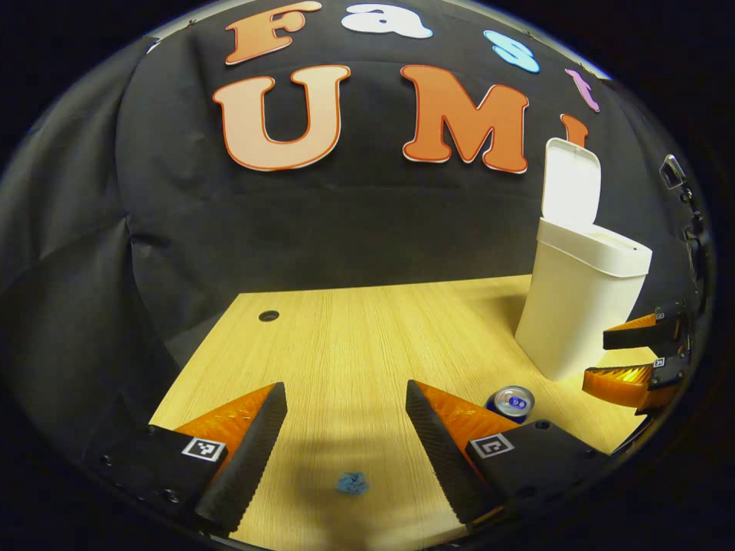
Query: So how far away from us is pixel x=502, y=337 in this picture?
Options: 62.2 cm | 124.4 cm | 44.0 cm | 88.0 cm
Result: 44.0 cm
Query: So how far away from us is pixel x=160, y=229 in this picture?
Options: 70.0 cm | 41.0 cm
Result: 41.0 cm
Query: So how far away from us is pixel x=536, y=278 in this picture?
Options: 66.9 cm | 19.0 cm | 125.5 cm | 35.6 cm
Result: 35.6 cm
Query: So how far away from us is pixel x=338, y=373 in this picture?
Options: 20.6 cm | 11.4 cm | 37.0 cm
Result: 37.0 cm
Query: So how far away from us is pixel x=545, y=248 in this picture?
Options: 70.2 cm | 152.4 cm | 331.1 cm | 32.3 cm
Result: 32.3 cm
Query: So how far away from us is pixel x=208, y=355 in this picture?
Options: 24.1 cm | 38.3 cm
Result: 38.3 cm
